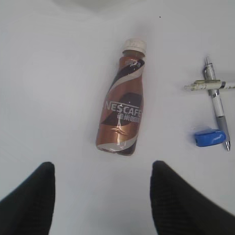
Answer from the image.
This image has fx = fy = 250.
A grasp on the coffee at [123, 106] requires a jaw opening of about 51 mm.
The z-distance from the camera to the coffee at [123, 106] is 337 mm.
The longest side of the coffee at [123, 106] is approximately 162 mm.
